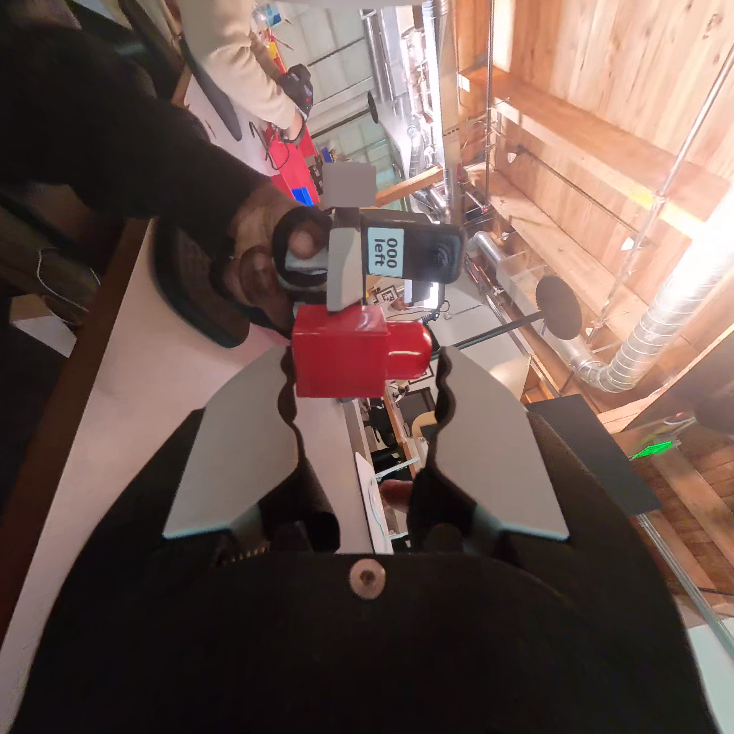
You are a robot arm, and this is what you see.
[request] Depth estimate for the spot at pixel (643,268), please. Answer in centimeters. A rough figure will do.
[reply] I'd estimate 304 cm.
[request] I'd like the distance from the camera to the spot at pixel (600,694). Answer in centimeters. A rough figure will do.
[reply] Approximately 4 cm.
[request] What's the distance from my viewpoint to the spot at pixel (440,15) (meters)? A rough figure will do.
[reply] It's roughly 3.43 m from the lens.
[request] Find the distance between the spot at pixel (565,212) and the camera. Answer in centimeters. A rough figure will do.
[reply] 383 cm, roughly.
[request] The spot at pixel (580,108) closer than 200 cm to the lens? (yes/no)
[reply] No
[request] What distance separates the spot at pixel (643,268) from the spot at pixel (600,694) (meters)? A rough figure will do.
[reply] Looks like 4.16 m.
